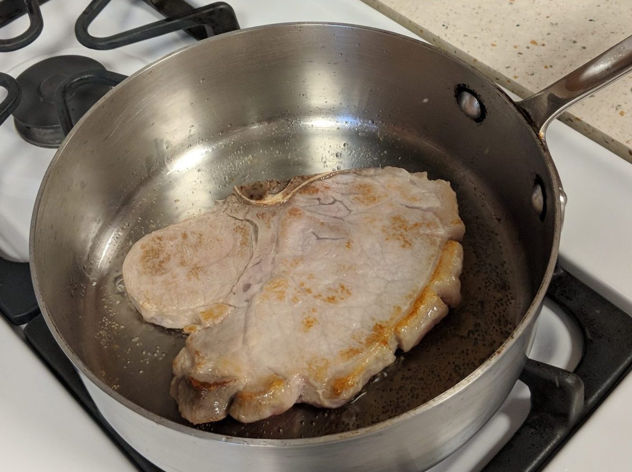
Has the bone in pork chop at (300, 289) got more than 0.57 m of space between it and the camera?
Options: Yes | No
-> No
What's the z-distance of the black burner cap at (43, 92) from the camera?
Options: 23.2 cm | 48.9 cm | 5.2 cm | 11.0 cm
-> 48.9 cm
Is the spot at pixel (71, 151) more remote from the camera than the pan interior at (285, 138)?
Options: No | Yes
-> No
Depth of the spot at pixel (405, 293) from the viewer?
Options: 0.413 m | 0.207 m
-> 0.413 m
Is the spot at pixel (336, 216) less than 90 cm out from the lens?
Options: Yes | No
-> Yes
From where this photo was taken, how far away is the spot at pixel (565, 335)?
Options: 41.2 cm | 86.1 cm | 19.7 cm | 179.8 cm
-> 41.2 cm
